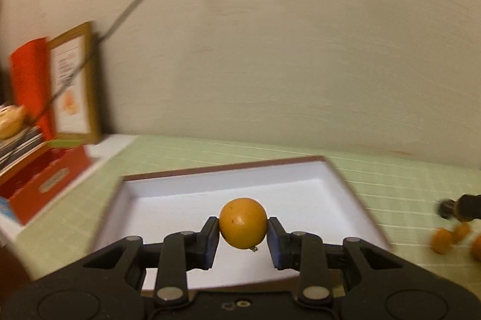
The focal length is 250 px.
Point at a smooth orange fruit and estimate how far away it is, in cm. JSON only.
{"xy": [243, 223], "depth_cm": 13.7}
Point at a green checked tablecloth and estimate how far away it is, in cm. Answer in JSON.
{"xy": [399, 177], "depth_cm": 38.8}
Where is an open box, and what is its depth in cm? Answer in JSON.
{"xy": [303, 177], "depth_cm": 39.6}
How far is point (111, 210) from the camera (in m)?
0.300
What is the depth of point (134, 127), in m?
0.638
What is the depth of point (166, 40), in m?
0.494
